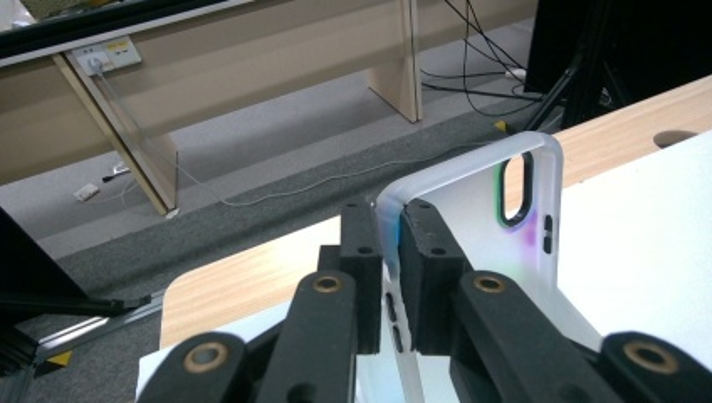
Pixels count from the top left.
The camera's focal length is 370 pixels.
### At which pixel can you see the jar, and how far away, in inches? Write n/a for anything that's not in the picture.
n/a

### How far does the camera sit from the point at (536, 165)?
5.4 inches.

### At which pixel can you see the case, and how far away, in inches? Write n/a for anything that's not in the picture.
(496, 252), 5.7 inches

